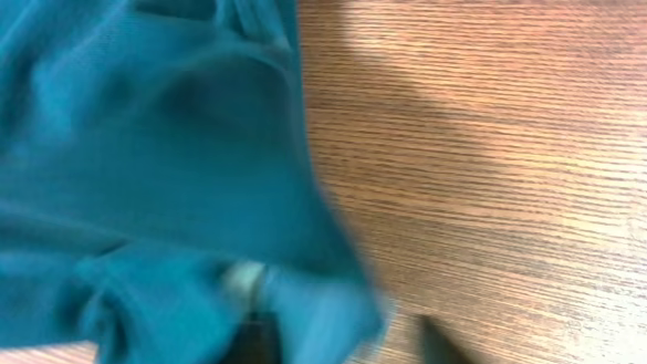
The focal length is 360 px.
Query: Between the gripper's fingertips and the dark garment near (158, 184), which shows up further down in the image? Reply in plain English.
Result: In the image, the gripper's fingertips appear further down.
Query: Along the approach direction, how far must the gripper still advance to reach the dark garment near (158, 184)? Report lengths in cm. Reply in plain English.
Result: That'd be 10.3cm.
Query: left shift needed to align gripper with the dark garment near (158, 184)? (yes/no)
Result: Yes.
